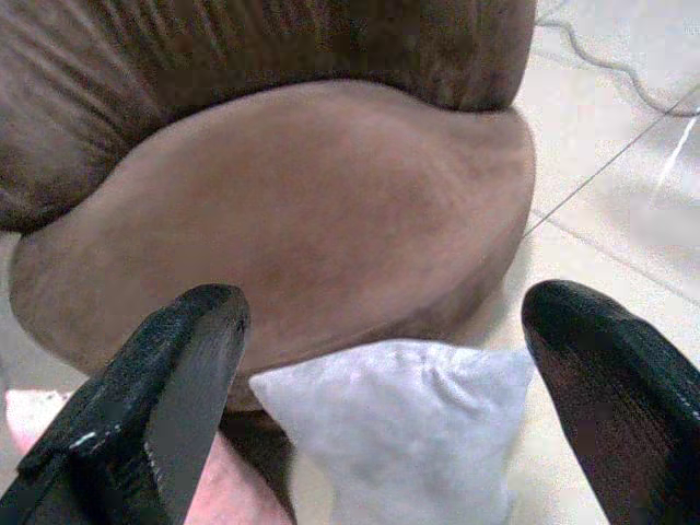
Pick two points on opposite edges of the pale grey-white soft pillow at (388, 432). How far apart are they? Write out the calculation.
True size ≈ 23.5 cm
Endpoints: (287, 432), (515, 432)
Size in the image = 515 - 287 = 228 px
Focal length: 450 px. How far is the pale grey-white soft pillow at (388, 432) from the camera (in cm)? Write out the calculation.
Distance from the camera = focal length × true size / size in the image = 450 × 23.5 / 228 = 46.4 cm
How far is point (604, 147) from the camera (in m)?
1.131
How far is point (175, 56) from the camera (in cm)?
74.8
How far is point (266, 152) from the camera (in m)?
0.654
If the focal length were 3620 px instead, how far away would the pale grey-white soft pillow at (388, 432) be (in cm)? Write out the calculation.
Distance from the camera = focal length × true size / size in the image = 3620 × 23.5 / 228 = 373.1 cm
